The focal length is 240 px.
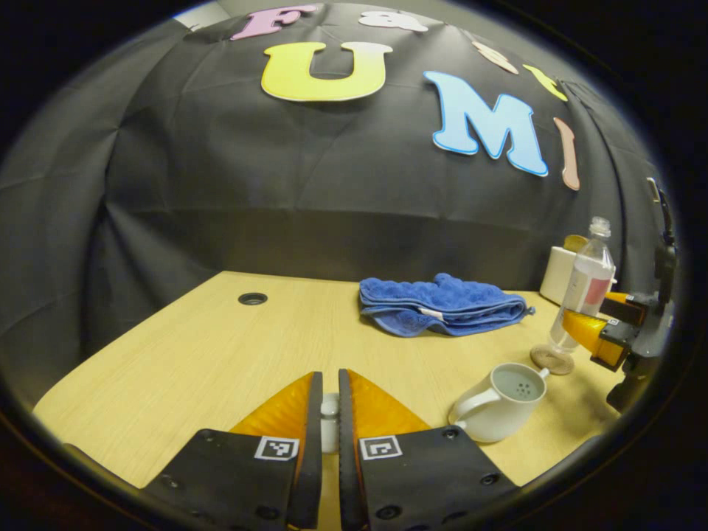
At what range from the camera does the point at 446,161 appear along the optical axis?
19.06 inches

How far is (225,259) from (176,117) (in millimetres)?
476

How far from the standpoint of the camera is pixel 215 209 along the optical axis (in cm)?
48.0

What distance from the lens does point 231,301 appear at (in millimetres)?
393

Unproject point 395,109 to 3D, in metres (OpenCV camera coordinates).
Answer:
(0.113, -0.424, 0.446)

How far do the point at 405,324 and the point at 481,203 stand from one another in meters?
0.397

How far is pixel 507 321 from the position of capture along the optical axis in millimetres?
395

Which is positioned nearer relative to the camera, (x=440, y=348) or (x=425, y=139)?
(x=440, y=348)

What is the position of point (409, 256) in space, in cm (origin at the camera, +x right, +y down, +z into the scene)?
(13.3, -2.5, 55.2)

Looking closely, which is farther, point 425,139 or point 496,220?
point 496,220

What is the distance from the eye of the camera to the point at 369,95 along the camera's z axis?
43.1cm

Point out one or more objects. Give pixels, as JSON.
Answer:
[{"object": "lid", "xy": [329, 423]}]

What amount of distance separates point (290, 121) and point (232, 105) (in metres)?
0.172

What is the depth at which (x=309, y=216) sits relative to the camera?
0.505 m

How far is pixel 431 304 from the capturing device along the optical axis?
1.247 feet

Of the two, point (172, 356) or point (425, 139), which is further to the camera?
point (425, 139)

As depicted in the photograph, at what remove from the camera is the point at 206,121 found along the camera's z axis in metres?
0.392

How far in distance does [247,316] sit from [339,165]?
0.396 m
